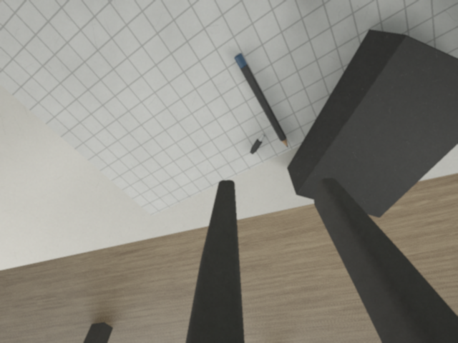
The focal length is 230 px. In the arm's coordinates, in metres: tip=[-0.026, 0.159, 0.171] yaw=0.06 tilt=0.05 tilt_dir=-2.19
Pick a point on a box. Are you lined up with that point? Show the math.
Box: at (382, 122)
Going straight down, the gripper lands at: (247, 72)
Error right in the image ≈ 0.137 m
Error up in the image ≈ -0.037 m
Image right, in the arm's axes = (cos(yaw), sin(yaw)) = (cos(0.06), sin(0.06)) = (0.998, 0.060)
Image up, in the arm's axes = (-sin(yaw), cos(yaw)) = (-0.060, 0.998)
Move = error right × image right + error up × image up = 0.137 × (0.998, 0.060) + (-0.037) × (-0.060, 0.998) = (0.139, -0.029) m
Goal = tip + move = (-0.026, 0.159) + (0.139, -0.029) = (0.113, 0.130) m
Length of the move = √(0.139² + (-0.029)²) = 0.142 m
Lined up (within 0.02 m)? 0.142 ≥ 0.02, so no
